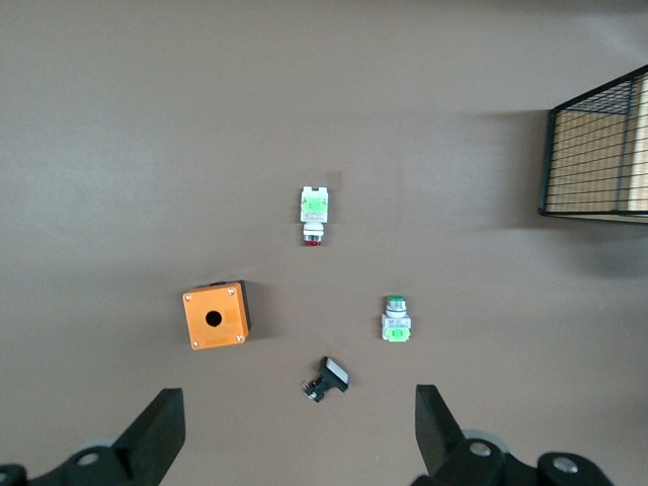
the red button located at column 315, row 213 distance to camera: 55 centimeters
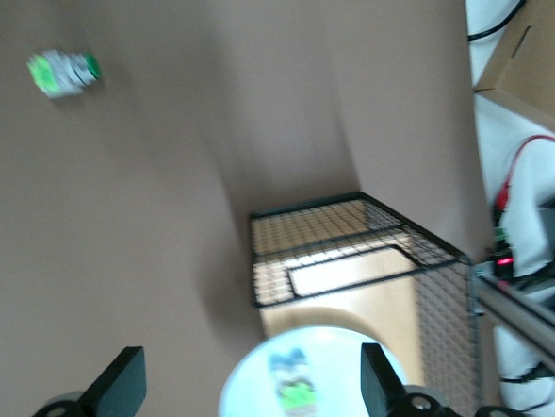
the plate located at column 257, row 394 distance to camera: 34 centimeters
